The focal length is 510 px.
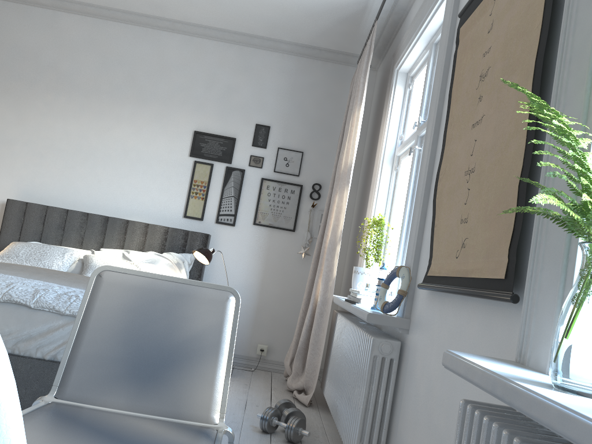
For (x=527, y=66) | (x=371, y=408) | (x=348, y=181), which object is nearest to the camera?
(x=527, y=66)

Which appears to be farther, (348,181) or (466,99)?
(348,181)

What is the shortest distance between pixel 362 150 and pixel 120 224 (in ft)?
7.09

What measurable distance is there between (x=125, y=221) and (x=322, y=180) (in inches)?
66.8

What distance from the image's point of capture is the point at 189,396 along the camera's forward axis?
134 centimetres

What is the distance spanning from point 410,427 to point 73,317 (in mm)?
1465

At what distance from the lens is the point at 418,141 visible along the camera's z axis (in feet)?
9.64

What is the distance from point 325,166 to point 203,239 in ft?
4.04

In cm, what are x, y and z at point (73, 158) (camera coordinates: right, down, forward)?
(-192, -62, 441)

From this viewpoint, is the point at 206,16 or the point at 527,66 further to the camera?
the point at 206,16

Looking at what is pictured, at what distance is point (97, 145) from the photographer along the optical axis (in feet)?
14.5

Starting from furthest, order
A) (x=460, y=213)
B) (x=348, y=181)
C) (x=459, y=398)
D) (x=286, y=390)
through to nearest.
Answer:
(x=286, y=390) → (x=348, y=181) → (x=460, y=213) → (x=459, y=398)

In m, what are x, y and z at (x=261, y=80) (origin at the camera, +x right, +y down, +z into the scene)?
(-0.30, -1.33, 4.53)

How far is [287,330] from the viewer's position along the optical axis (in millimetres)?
4390

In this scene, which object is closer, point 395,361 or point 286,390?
point 395,361

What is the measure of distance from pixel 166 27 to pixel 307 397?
3.31 m

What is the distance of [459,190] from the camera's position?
68.2 inches

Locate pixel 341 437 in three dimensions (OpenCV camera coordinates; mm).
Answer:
(221, 991, 2461)

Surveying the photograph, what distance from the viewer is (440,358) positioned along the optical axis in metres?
1.75

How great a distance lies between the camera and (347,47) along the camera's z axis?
14.3ft

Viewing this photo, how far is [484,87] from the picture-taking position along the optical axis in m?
1.67

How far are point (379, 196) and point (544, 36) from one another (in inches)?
85.9

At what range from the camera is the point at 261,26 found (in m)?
4.27
